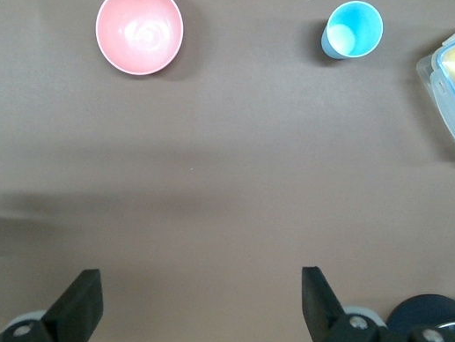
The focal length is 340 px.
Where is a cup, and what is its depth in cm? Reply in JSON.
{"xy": [353, 31], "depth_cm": 53.3}
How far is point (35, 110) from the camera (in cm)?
58.5
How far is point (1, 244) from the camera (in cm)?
61.6
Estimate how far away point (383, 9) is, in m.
0.536
